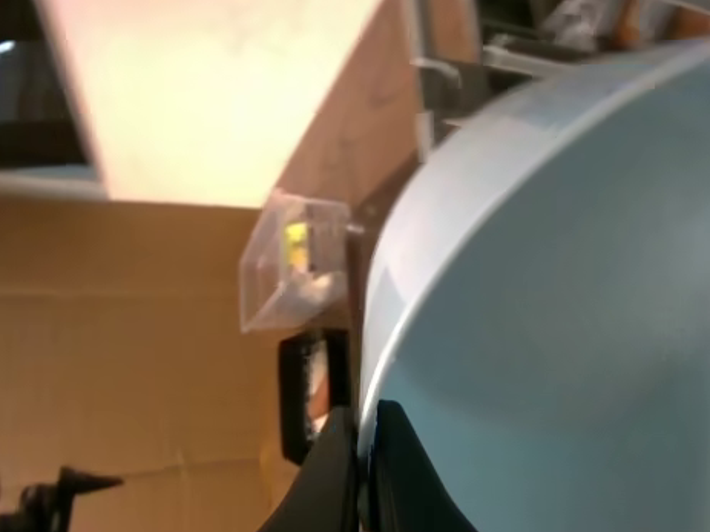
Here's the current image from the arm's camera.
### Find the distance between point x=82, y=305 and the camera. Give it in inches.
42.2 inches

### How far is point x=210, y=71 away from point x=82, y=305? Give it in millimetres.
658 millimetres

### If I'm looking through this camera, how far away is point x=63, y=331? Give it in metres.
1.050 metres

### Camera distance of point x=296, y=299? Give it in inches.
25.9 inches

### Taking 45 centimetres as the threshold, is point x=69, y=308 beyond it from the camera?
yes

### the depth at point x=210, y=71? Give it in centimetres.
67.9 centimetres

